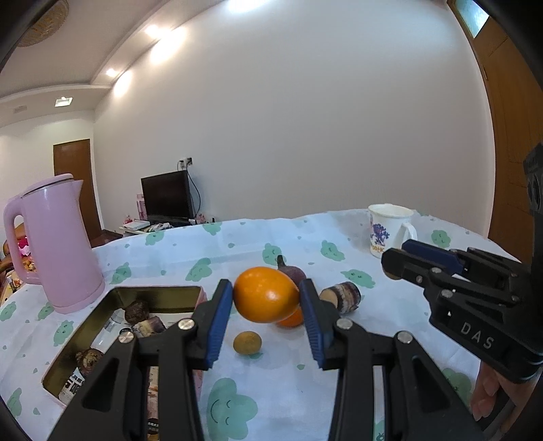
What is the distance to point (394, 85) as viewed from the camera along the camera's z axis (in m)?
0.86

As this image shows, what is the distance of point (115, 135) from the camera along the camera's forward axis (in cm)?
226.2

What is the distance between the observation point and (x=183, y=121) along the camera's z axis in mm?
1640

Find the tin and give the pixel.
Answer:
(102, 299)

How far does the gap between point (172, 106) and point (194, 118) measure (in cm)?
38.9

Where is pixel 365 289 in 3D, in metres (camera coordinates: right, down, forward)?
(0.149, 0.086, 0.278)

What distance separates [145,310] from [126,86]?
335.4 centimetres

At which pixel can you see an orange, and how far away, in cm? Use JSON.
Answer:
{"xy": [266, 294], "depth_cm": 10.7}

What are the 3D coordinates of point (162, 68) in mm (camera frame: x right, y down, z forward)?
(-1168, -1845, 1564)

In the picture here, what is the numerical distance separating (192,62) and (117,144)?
176.8cm

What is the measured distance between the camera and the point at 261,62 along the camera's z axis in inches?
46.34

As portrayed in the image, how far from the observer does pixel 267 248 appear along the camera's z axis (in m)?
0.42

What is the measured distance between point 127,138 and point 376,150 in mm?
2853

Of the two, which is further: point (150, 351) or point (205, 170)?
point (205, 170)

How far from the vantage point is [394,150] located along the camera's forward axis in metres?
1.02

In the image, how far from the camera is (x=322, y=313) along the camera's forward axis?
0.279ft

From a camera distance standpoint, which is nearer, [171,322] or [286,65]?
[171,322]

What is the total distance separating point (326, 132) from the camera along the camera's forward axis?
1.18 metres

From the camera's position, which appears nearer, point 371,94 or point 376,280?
point 376,280
